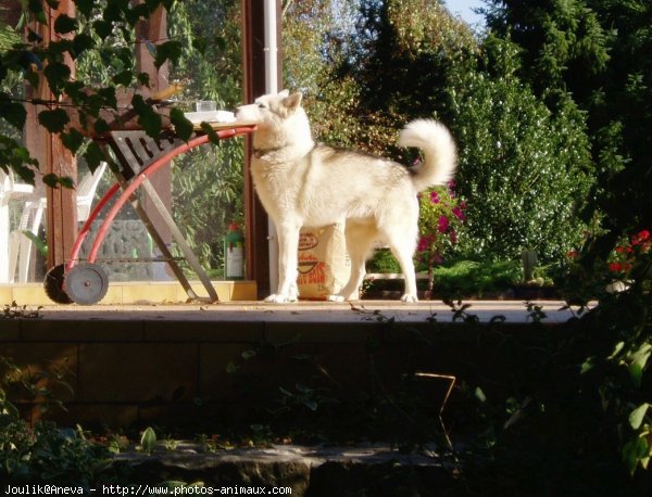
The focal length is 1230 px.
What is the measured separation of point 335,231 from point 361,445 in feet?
15.0

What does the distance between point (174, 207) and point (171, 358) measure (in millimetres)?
4647

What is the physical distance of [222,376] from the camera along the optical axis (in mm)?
3516

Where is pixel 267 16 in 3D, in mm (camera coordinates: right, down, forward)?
(-385, -1534, 8117)

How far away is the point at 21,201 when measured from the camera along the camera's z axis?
7848mm

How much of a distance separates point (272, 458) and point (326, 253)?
4849 millimetres

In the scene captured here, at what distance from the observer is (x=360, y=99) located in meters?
17.1

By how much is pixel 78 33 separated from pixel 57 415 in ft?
4.71

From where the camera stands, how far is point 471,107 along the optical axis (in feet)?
41.1

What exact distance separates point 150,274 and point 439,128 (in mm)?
2140

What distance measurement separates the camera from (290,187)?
6.99 meters

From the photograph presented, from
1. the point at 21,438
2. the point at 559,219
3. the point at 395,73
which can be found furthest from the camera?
the point at 395,73

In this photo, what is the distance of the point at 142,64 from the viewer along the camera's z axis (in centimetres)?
758

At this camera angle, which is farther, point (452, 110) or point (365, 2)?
point (365, 2)

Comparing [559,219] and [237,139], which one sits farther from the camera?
[559,219]

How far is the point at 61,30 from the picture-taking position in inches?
98.1

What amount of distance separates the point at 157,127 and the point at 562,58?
13732mm

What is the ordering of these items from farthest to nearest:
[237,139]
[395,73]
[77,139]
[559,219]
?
[395,73]
[559,219]
[237,139]
[77,139]

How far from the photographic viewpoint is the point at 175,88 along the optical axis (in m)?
6.17

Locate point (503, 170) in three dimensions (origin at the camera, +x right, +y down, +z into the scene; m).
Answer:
(1.82, -0.80, 12.57)

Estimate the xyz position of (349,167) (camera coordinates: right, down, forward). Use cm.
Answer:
(14, -47, 712)

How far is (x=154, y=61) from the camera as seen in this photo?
2.59m

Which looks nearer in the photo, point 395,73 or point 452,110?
point 452,110
